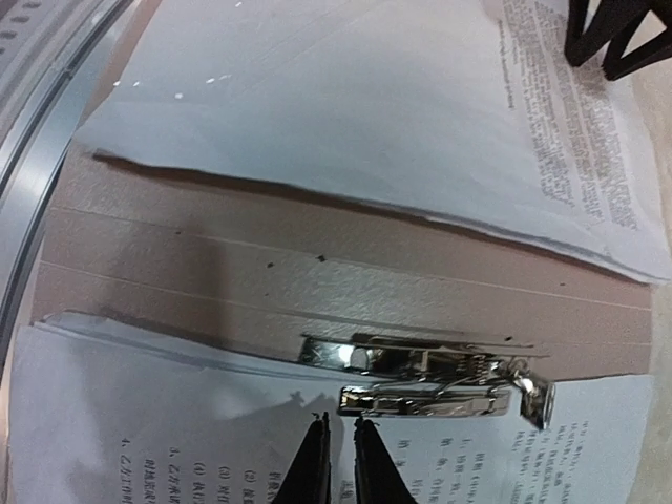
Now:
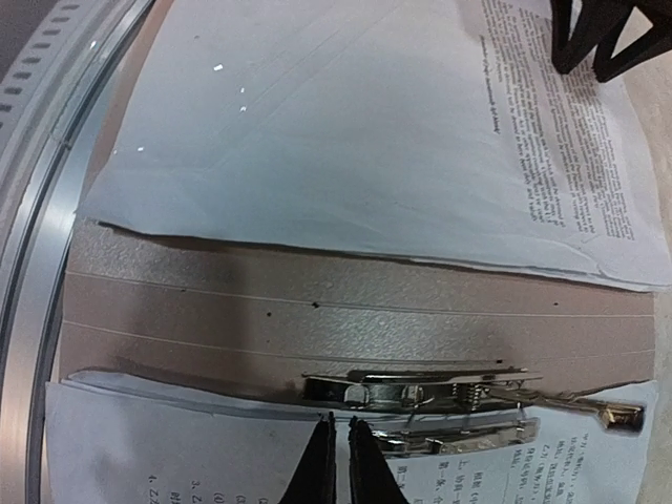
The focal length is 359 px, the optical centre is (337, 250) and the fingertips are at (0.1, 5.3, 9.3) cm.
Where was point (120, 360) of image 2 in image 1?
[100, 306]
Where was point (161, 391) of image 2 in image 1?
[145, 340]
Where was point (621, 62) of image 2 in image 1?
[631, 62]
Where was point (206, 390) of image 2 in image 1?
[196, 341]
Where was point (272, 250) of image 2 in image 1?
[280, 196]
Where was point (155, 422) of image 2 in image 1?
[136, 375]
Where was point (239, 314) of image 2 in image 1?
[238, 263]
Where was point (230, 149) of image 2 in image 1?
[242, 91]
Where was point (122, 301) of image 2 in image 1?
[109, 242]
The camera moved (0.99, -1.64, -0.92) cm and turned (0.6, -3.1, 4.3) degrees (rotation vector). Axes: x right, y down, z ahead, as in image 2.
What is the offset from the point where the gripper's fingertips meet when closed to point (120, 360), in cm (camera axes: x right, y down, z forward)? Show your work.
Match in image 1: (100, 306)
Lens distortion: too large to triangulate
Depth ≈ 12.0 cm
Right of the camera ≈ -8.7 cm
Down from the camera ≈ 4.4 cm
Offset = (right, down, depth) - fingertips = (-8.7, 4.4, 12.0) - (0.1, 5.3, 9.3) = (-8.8, -0.9, 2.7) cm
Between the fingers? no
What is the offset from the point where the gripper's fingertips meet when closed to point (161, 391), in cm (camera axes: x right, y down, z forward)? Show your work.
Match in image 1: (145, 340)
Lens distortion: too large to triangulate
Depth ≈ 12.0 cm
Right of the camera ≈ -6.8 cm
Down from the camera ≈ 5.4 cm
Offset = (right, down, depth) - fingertips = (-6.8, 5.4, 12.0) - (0.1, 5.3, 9.3) = (-6.9, 0.1, 2.7) cm
Between the fingers? no
